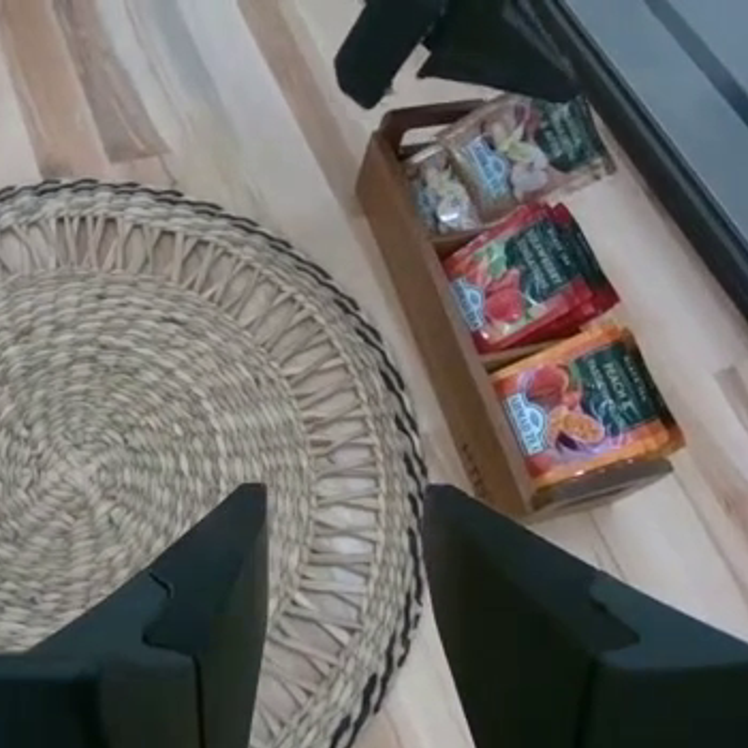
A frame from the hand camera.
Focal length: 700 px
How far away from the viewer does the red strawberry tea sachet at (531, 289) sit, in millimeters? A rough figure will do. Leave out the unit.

363

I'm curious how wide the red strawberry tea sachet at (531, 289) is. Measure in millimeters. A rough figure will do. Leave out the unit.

73

